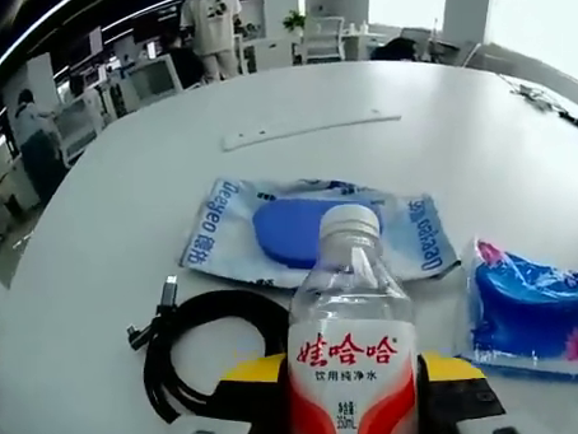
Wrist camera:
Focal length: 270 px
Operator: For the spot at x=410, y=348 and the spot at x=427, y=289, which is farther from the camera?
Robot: The spot at x=427, y=289
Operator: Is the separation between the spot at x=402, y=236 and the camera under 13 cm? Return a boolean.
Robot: False
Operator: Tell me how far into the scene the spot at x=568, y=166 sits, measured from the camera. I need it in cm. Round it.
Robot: 28 cm
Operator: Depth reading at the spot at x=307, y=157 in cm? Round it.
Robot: 33 cm
